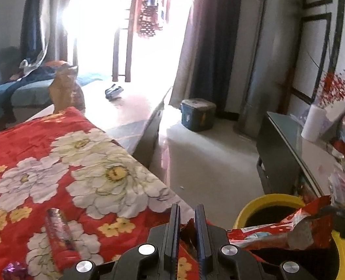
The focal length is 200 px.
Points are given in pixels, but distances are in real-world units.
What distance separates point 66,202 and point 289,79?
1.96 m

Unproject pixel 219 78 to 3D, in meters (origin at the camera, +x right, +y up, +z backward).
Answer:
(0.463, 0.639, -1.940)

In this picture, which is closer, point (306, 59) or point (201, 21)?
point (306, 59)

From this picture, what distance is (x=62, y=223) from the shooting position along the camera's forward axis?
21.2 centimetres

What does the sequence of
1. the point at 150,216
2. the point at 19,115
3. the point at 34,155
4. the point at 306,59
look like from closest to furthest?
the point at 150,216 → the point at 34,155 → the point at 306,59 → the point at 19,115

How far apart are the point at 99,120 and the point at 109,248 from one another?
784 mm

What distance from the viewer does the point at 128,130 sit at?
2.766 feet

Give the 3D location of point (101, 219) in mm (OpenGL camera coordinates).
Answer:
(-99, -106, -249)

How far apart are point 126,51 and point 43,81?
106.2cm

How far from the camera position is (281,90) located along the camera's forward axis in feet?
5.43

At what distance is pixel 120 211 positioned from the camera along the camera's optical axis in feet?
0.86

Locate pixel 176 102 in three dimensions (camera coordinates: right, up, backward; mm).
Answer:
(45, 396, -2112)

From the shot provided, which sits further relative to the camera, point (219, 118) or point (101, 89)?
point (219, 118)

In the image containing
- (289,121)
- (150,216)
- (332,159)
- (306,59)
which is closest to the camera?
(150,216)

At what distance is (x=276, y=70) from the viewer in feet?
5.09

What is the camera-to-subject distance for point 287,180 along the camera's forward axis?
0.82 m

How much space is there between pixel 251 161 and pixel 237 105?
2.637 feet

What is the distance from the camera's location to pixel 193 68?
6.285ft

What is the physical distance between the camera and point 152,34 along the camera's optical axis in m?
2.65

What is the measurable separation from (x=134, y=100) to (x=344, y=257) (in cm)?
124.8

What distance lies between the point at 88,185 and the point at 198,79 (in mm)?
1847

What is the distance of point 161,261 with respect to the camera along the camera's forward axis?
68 mm

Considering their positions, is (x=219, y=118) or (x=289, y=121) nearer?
(x=289, y=121)
